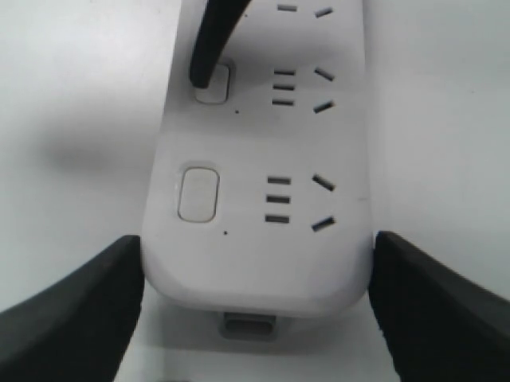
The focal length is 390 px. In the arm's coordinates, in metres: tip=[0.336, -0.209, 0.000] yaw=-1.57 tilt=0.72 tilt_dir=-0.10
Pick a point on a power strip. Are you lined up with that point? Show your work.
Power strip: at (263, 262)
Where the gripper would land if lowered vertically: (258, 277)
Offset right in the image ≈ -0.001 m
Offset up in the image ≈ 0.002 m
Image right, in the arm's axes = (cos(yaw), sin(yaw)) = (cos(-1.57), sin(-1.57)) = (0.001, -1.000)
Image up, in the arm's axes = (-sin(yaw), cos(yaw)) = (1.000, 0.001)
Move = offset right × image right + offset up × image up = -0.001 × (0.001, -1.000) + 0.002 × (1.000, 0.001) = (0.002, 0.001) m
Target = tip + move = (0.336, -0.209) + (0.002, 0.001) = (0.338, -0.208) m
Distance to move = √(0.002² + 0.001²) = 0.002 m
Lined up (within 0.02 m)? 0.002 < 0.02, so yes
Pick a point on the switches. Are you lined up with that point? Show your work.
Switches: at (214, 89)
Where the gripper would land if lowered vertically: (258, 277)
Offset right in the image ≈ -0.016 m
Offset up in the image ≈ 0.055 m
Image right, in the arm's axes = (cos(yaw), sin(yaw)) = (cos(-1.57), sin(-1.57)) = (0.001, -1.000)
Image up, in the arm's axes = (-sin(yaw), cos(yaw)) = (1.000, 0.001)
Move = offset right × image right + offset up × image up = -0.016 × (0.001, -1.000) + 0.055 × (1.000, 0.001) = (0.055, 0.016) m
Target = tip + move = (0.336, -0.209) + (0.055, 0.016) = (0.391, -0.193) m
Distance to move = √(0.055² + 0.016²) = 0.057 m
Lined up (within 0.02 m)? 0.057 ≥ 0.02, so no
